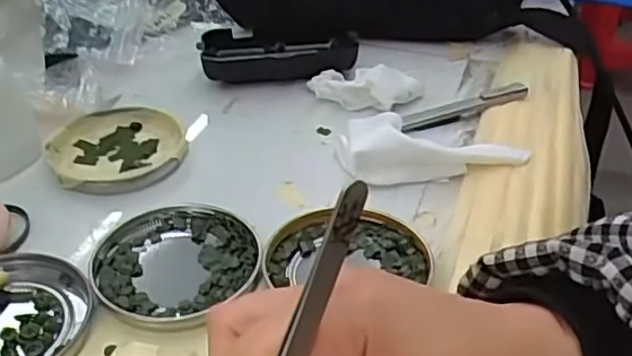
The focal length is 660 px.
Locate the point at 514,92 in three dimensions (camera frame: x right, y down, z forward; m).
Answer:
(0.133, -0.057, 0.446)

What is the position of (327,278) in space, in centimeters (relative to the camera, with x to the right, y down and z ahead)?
(0.3, 2.8, 18.6)

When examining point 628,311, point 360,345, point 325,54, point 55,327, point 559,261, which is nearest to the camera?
point 360,345

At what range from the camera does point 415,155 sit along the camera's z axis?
0.37 metres

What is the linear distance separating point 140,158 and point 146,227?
67mm

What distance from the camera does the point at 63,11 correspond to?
50.2cm

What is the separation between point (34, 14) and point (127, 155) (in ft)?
0.61

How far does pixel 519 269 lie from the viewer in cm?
25.4

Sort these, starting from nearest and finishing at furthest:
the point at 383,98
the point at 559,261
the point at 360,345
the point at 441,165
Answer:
the point at 360,345 < the point at 559,261 < the point at 441,165 < the point at 383,98

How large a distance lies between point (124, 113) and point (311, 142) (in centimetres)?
12.2

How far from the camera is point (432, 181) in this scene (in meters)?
0.38

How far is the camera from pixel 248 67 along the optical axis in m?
0.46

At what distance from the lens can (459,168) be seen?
0.38m

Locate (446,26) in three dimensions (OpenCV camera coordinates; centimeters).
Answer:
(10.4, -12.1, 53.1)

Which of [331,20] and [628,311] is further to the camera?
[331,20]

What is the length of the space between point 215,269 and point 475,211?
140 mm

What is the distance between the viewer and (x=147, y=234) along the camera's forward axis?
343mm

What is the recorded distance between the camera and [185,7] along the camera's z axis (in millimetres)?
550

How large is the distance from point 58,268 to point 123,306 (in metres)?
0.04

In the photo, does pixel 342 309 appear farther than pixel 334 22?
No

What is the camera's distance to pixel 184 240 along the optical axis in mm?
341

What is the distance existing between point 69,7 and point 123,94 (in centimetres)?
10.3

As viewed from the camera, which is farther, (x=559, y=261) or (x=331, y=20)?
(x=331, y=20)
